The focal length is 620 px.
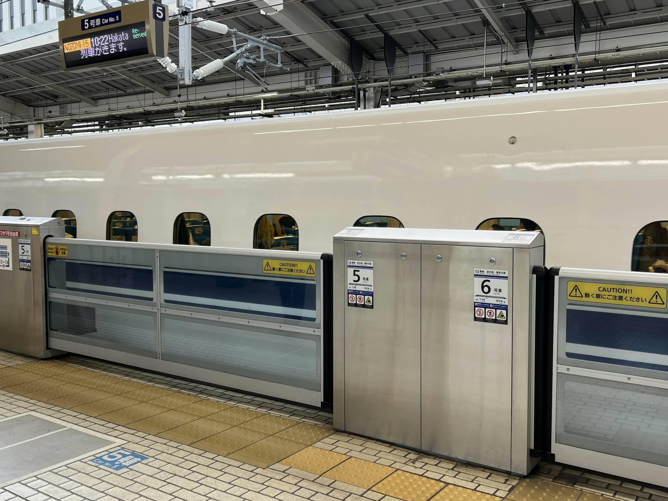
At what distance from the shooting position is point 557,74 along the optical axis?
1134cm

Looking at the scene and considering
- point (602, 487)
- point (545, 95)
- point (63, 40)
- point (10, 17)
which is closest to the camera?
point (602, 487)

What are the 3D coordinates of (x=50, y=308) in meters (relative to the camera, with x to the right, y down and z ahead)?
(-3.07, 0.63, 6.92)

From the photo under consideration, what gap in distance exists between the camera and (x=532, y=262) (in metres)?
3.80

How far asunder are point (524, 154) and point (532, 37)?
684cm

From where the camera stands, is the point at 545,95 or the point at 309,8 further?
the point at 309,8

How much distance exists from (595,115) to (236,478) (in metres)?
3.90

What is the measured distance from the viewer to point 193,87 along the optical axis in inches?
735

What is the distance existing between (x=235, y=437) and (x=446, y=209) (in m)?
2.69

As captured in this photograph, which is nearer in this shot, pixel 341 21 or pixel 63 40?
pixel 63 40

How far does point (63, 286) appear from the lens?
6.83 metres

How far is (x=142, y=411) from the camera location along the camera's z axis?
517cm

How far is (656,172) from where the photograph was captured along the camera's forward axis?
469 centimetres

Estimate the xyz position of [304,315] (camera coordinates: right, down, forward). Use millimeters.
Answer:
(-236, 515, 4983)

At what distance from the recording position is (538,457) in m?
3.84

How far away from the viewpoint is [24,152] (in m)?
9.46

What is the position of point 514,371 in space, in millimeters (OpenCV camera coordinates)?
(1103, 737, 3767)

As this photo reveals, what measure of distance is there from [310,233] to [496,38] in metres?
7.67

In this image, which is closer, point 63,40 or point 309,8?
point 63,40

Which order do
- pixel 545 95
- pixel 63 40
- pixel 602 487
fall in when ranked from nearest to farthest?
pixel 602 487, pixel 545 95, pixel 63 40

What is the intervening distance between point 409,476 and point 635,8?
9801 mm

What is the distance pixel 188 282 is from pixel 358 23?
29.5 ft

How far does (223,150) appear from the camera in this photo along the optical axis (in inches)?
284
